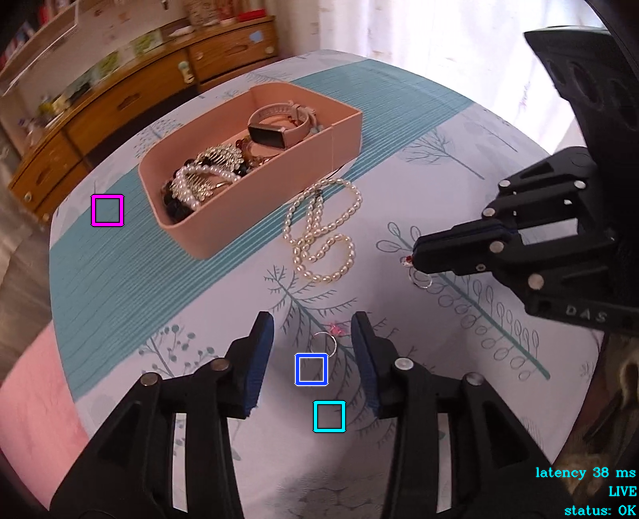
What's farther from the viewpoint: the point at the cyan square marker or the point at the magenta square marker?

point at the magenta square marker

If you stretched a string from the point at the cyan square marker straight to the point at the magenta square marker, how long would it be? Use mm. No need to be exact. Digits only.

309

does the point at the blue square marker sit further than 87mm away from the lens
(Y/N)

Y

